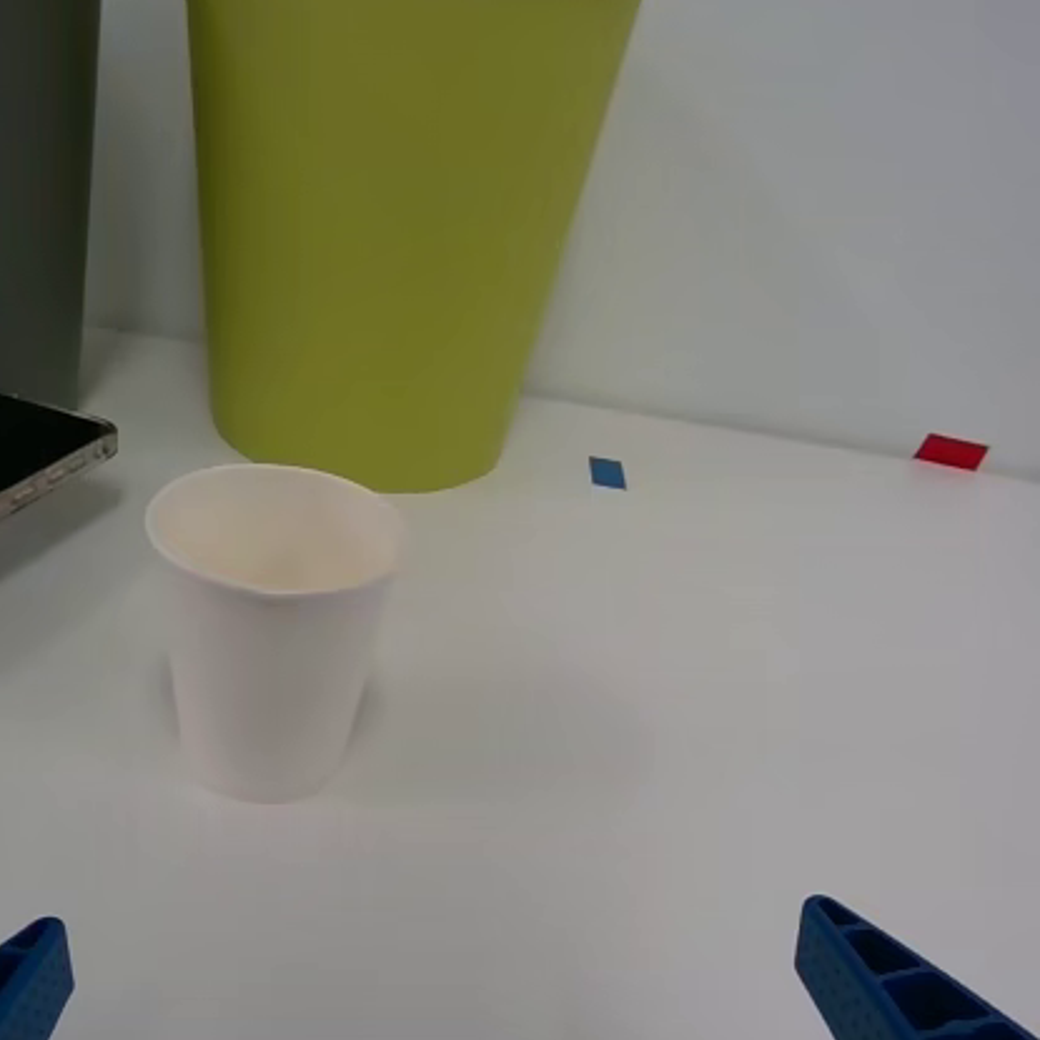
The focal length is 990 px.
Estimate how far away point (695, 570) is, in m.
0.466
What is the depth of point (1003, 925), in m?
0.305
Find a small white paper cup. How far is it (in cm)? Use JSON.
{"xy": [269, 625], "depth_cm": 25.1}
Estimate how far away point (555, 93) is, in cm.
38.5
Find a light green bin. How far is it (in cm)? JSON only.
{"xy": [399, 199], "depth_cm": 39.3}
